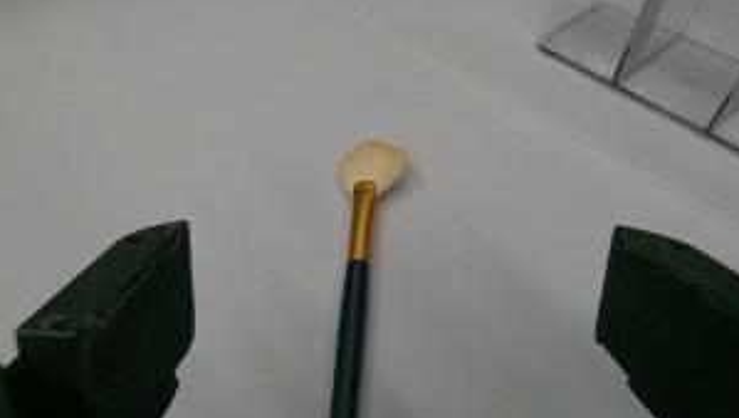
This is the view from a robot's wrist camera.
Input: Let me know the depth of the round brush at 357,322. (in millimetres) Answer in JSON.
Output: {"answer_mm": 159}
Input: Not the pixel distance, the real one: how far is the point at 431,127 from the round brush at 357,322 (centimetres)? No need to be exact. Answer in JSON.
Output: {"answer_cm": 9}
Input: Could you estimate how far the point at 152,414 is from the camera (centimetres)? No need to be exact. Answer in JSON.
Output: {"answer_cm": 8}
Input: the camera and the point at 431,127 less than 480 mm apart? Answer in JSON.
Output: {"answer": true}
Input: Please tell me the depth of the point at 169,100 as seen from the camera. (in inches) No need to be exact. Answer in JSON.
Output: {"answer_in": 9}
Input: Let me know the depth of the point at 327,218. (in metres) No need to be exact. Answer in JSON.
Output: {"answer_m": 0.19}
